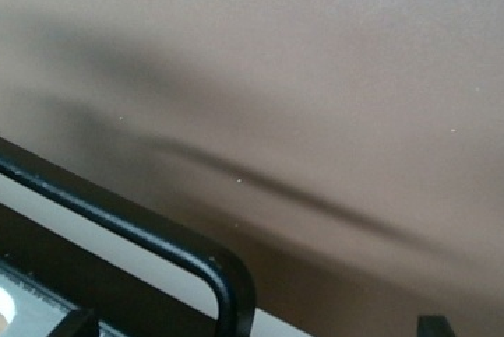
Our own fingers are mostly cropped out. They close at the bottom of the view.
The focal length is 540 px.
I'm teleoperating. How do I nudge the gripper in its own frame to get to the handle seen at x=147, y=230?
36 millimeters left, 28 millimeters up and 6 millimeters forward
